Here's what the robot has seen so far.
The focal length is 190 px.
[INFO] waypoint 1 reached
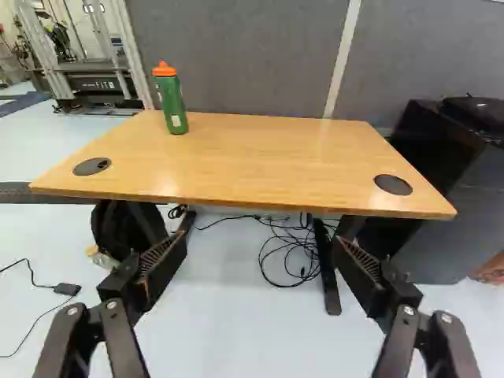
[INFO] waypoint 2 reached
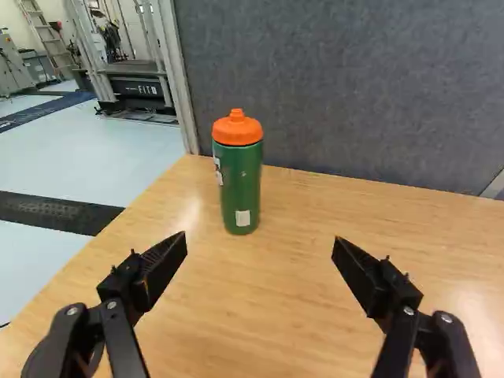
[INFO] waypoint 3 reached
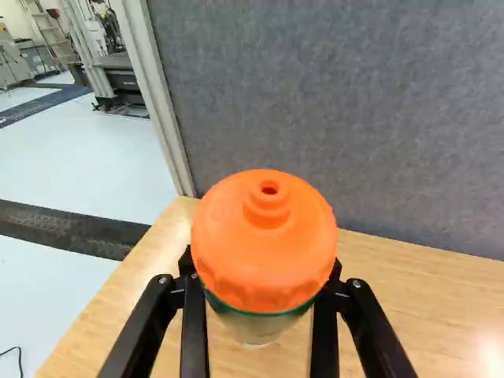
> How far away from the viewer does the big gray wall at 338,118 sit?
The big gray wall at 338,118 lies at roughly 0.290 metres from the camera.
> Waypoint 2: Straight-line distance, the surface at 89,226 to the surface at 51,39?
Measured point to point, the surface at 89,226 and the surface at 51,39 are 6.322 metres apart.
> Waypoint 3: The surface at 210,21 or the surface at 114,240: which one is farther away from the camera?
Checking the surface at 210,21 against the surface at 114,240, the farther from the camera turns out to be the surface at 114,240.
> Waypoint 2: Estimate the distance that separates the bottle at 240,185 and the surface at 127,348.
The direct distance between the bottle at 240,185 and the surface at 127,348 works out to 0.219 metres.
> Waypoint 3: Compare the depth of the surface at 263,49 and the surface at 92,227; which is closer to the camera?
Between the surface at 92,227 and the surface at 263,49, the nearer to the camera turns out to be the surface at 263,49.
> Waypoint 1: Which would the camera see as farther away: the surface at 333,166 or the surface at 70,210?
Between the surface at 70,210 and the surface at 333,166, the one that lies farther from the camera is the surface at 70,210.
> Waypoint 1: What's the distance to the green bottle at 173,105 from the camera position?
The green bottle at 173,105 has a depth from the camera of 0.632 metres.
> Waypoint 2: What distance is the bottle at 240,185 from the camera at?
The range from the camera to the bottle at 240,185 is 0.282 metres.
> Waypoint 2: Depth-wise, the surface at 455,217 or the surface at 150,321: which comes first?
Between the surface at 455,217 and the surface at 150,321, the one closer to the camera is the surface at 150,321.
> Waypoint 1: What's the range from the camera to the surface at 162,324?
From where the picture was taken, the surface at 162,324 is about 0.819 metres away.
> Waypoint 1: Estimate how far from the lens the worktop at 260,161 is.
The worktop at 260,161 has a depth from the camera of 0.578 metres.
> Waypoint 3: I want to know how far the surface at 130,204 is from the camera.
The range from the camera to the surface at 130,204 is 1.404 metres.
